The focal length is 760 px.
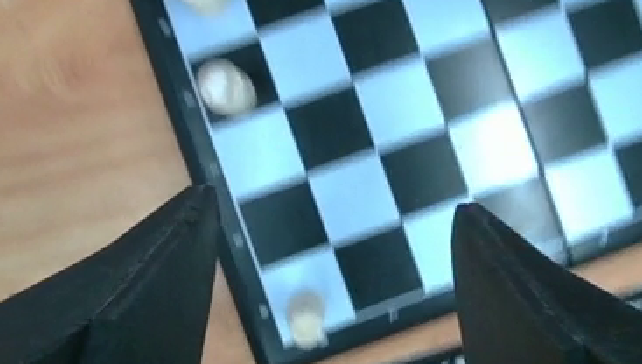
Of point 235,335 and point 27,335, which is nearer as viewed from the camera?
point 27,335

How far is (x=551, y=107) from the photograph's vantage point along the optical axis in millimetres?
323

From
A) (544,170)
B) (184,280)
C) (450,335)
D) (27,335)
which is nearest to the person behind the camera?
(27,335)

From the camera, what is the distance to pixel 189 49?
31.8 cm

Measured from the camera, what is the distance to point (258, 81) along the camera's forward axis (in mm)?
320

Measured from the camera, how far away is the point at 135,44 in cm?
33.4

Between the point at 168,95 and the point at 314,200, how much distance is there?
0.249 ft

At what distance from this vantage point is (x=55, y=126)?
1.101 feet

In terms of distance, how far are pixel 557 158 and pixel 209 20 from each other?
0.527 ft

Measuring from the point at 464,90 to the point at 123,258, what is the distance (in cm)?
23.8

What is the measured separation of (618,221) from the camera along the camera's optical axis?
327 millimetres

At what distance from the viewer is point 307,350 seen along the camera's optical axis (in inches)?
12.91

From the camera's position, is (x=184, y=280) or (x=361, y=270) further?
(x=361, y=270)

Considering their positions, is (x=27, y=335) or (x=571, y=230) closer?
(x=27, y=335)

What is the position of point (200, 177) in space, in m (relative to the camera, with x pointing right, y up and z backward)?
(-0.051, 0.002, -0.322)

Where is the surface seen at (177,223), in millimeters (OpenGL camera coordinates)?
(-23, -6, -123)

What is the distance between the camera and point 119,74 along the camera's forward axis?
335 mm

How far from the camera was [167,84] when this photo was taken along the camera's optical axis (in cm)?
32.0

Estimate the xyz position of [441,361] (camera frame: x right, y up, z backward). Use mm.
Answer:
(55, -80, -347)

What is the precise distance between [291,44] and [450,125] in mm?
76

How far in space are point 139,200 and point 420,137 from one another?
12.7cm

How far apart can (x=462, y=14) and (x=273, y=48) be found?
0.082m

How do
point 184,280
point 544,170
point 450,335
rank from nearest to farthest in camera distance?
1. point 184,280
2. point 544,170
3. point 450,335
